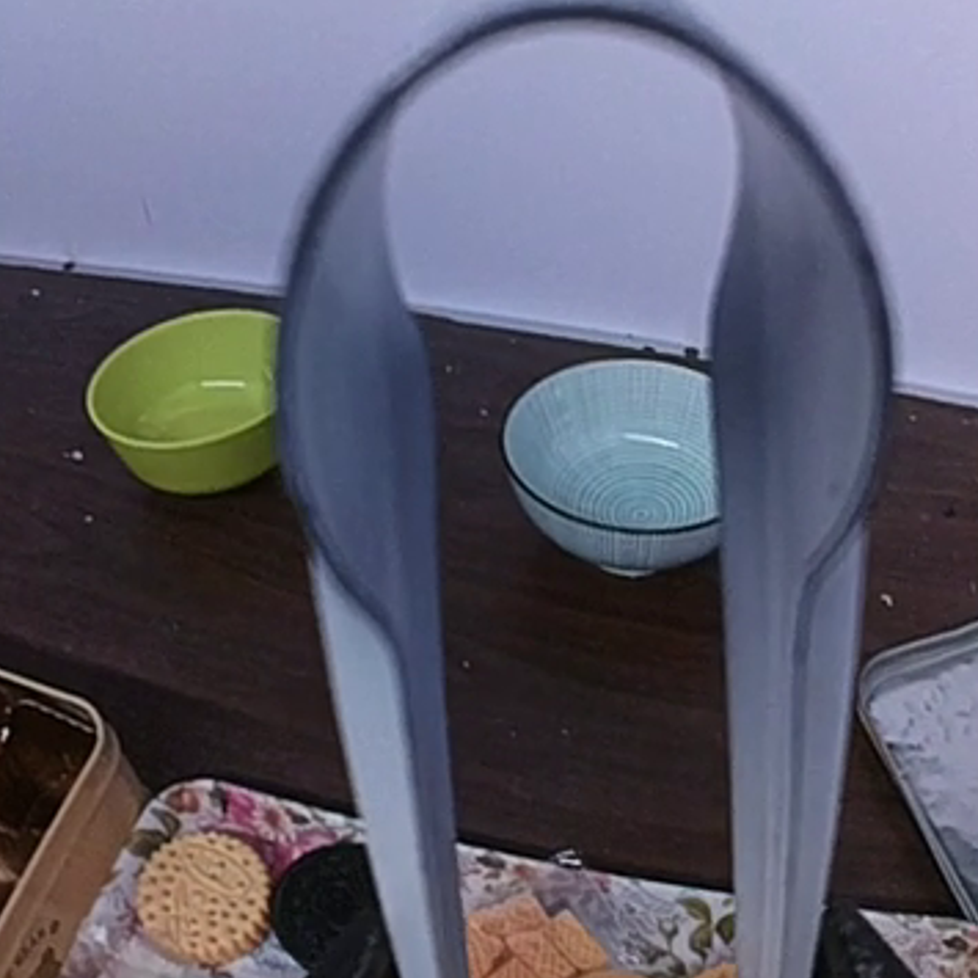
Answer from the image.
Is the tan cookie @ x=202, y=885 in the direction the gripper goes when it moves left in the camera image?
a) yes b) no
Answer: a) yes
To look directly at the green bowl @ x=183, y=403, should a person sharing the camera's viewpoint turn right or left?
a) left b) right
Answer: a) left
